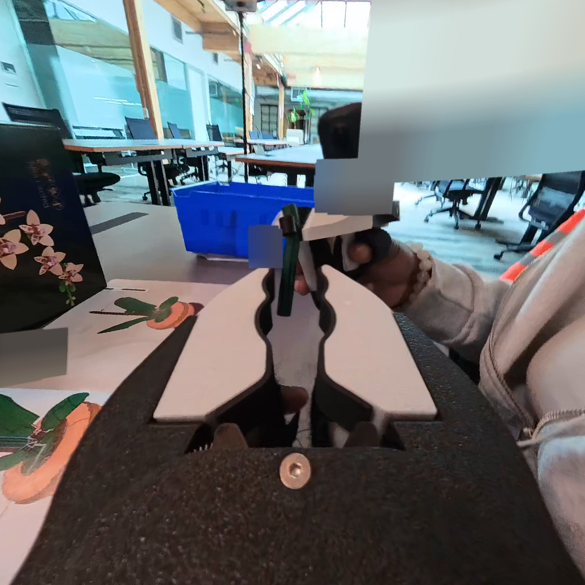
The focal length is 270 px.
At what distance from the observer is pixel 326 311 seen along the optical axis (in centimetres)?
10.0

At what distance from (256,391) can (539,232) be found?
13.161 feet

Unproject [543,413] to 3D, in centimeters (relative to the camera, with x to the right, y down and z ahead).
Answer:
(16.2, 7.8, 17.1)

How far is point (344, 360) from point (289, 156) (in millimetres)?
2120

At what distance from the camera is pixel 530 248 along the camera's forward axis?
2.448 meters

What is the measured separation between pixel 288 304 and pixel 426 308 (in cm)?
16.7

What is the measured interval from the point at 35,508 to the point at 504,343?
323 millimetres

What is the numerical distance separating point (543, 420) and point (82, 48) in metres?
6.361

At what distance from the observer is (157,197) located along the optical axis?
122.23 inches

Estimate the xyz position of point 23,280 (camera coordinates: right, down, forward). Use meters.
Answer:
(-0.266, -0.012, 0.265)

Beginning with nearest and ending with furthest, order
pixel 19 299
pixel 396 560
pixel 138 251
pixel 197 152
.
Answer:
pixel 396 560, pixel 19 299, pixel 138 251, pixel 197 152

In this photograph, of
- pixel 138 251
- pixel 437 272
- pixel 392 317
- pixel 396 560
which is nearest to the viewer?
pixel 396 560

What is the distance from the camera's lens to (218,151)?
3.863 meters

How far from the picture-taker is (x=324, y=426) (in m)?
0.205

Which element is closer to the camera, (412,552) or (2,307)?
(412,552)

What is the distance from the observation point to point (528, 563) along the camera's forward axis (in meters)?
0.040

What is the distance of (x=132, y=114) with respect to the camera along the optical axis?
4.827m

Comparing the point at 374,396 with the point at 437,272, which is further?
the point at 437,272

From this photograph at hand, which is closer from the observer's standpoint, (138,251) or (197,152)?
(138,251)

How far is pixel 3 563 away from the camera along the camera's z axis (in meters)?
0.135

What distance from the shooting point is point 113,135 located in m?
4.919

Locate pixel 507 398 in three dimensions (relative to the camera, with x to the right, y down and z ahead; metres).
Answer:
(0.160, 0.079, 0.197)

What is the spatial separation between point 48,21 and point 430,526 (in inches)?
246.80
